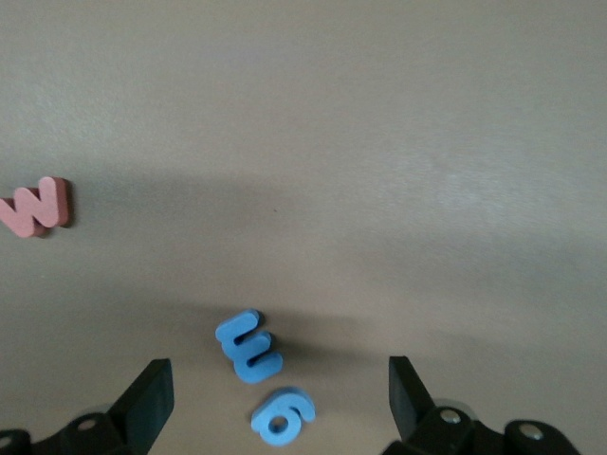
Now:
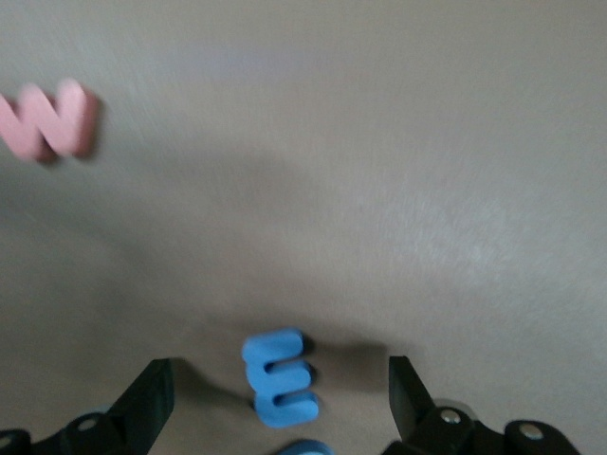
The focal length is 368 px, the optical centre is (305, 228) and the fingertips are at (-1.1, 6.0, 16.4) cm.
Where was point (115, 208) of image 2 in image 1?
[100, 254]
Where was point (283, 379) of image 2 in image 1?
[249, 347]
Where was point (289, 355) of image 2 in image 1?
[249, 329]
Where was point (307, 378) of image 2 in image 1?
[268, 343]
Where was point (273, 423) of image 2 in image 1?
[251, 380]
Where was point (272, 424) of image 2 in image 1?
[250, 381]
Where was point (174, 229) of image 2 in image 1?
[148, 259]
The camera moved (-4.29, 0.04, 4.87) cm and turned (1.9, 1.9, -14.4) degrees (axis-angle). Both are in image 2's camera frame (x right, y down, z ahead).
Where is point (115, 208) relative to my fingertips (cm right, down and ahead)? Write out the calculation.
Same point in image 1: (100, 254)
Lens distortion: small
With the camera's turn undone = (100, 254) rotated by (-1.9, -1.9, 14.4) degrees = (82, 212)
Disparity in x = 82 - 115 = -33 px
Pixels from centre = 82 - 305 = -223 px
Depth = (focal length · move right - pixels from centre · move ahead) / disparity = (368 · (-4.29) - (-223) · 4.87) / (-33) = (-1578.72 - (-1086.01)) / (-33) = -492.71 / (-33) = 14.9 cm
Right of the camera = (x - centre x) · depth / focal length = (115 - 305) · 14.9 / 368 = -7.7 cm
Down from the camera = (y - centre y) · depth / focal length = (208 - 228) · 14.9 / 368 = -0.8 cm
From the fingertips = (right, down, depth) - fingertips = (-7.7, -0.8, 14.9) - (-1.1, 6.0, 16.4) = (-6.6, -6.8, -1.5) cm
If I closed now, would that point be between the fingertips? no
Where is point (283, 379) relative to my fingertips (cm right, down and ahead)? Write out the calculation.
Same point in image 1: (249, 347)
Lens distortion: small
With the camera's turn undone = (249, 347) rotated by (-1.9, -1.9, 14.4) degrees = (206, 342)
Disparity in x = 206 - 283 = -77 px
Pixels from centre = 206 - 305 = -99 px
Depth = (focal length · move right - pixels from centre · move ahead) / disparity = (368 · (-4.29) - (-99) · 4.87) / (-77) = (-1578.72 - (-482.13)) / (-77) = -1096.59 / (-77) = 14.2 cm
Right of the camera = (x - centre x) · depth / focal length = (283 - 305) · 14.2 / 368 = -0.8 cm
Down from the camera = (y - centre y) · depth / focal length = (379 - 228) · 14.2 / 368 = 5.8 cm
From the fingertips = (right, down, depth) - fingertips = (-0.8, 5.8, 14.2) - (-1.1, 6.0, 16.4) = (0.3, -0.2, -2.2) cm
If I closed now, would that point be between the fingertips? yes
